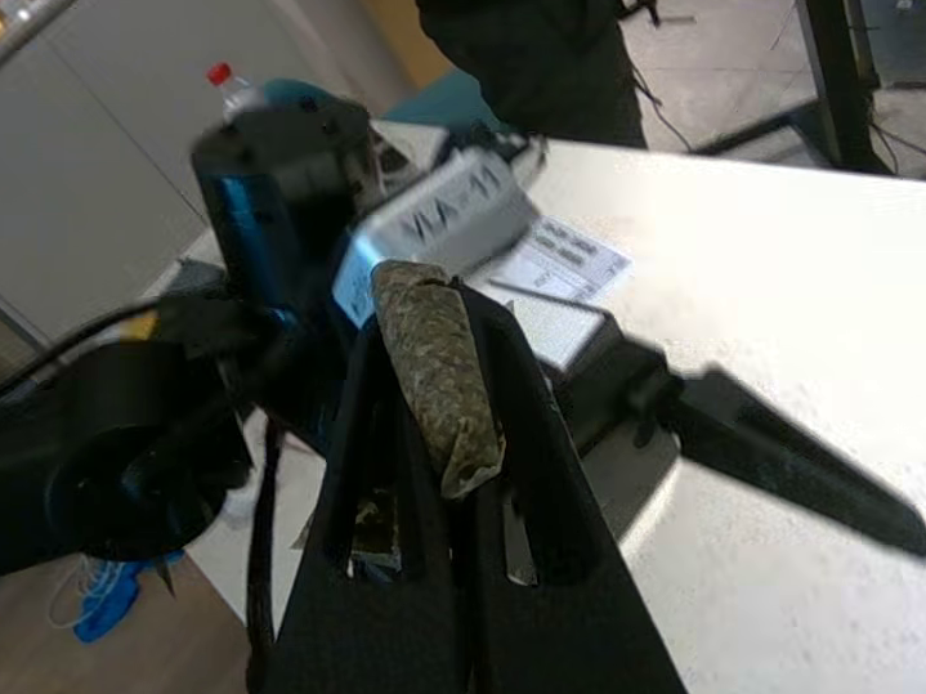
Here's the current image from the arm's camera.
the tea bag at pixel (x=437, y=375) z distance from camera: 0.11 metres
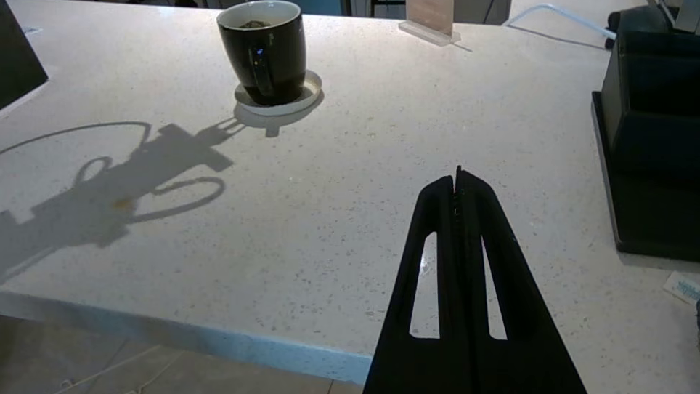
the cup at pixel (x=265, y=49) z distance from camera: 0.48 metres
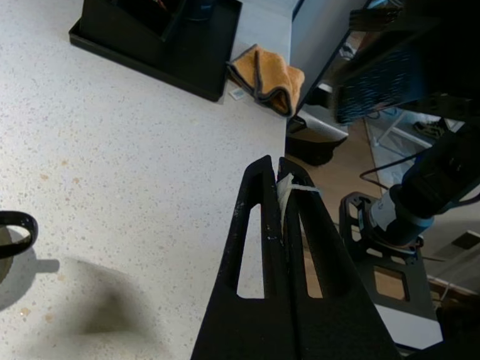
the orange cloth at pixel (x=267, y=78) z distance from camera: 0.69 metres
